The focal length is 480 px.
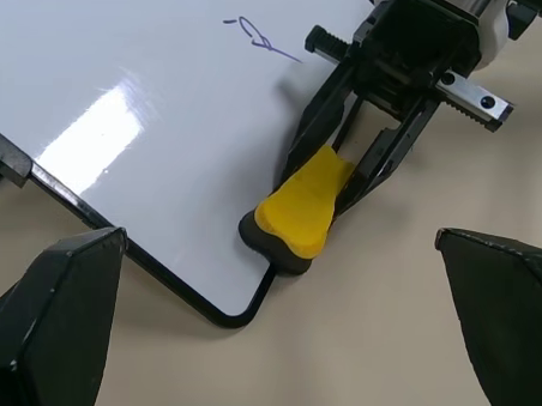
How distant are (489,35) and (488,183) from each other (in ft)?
0.279

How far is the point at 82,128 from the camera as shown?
186mm

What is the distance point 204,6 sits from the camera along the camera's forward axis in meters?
0.252

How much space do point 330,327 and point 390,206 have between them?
7.7 centimetres

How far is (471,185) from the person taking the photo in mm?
257

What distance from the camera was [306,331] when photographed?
0.201 meters

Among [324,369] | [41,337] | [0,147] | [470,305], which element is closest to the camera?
[41,337]

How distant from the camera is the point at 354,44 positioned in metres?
0.223

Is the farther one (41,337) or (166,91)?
(166,91)

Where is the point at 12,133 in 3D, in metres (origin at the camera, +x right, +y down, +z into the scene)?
(-0.096, -0.026, 0.168)

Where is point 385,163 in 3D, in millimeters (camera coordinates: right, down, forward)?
(51, -18, 216)

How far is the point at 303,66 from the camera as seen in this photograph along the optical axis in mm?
280

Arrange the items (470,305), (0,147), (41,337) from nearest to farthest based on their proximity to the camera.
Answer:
1. (41,337)
2. (470,305)
3. (0,147)

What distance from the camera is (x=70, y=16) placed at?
200mm

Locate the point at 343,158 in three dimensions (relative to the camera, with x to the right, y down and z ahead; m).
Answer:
(0.040, -0.025, 0.269)

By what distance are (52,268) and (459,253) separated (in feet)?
0.253

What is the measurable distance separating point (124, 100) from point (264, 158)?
73 mm

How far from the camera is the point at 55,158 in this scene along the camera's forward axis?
17.5 centimetres

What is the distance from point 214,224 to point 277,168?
51 millimetres

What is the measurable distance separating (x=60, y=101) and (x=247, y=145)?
0.088m

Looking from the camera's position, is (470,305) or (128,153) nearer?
(470,305)

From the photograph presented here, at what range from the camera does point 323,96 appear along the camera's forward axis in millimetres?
224

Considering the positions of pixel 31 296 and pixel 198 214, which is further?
pixel 198 214
